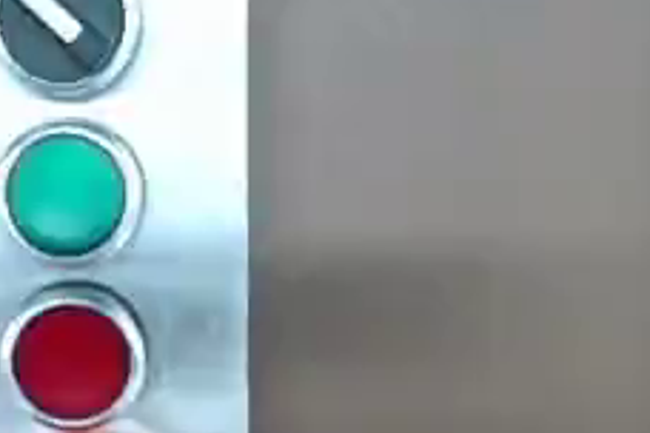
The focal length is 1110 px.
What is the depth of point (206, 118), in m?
0.220
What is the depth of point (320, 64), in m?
0.284
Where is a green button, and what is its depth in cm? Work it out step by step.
Pixel: (69, 189)
Endpoints: (66, 132), (66, 257)
Apparent size = 257 - 132 = 125 px
Actual size ~ 2.4 cm
Distance = focal length * actual size / apparent size = 1110 * 2.4 / 125 = 21.3 cm
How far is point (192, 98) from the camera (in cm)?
21.9
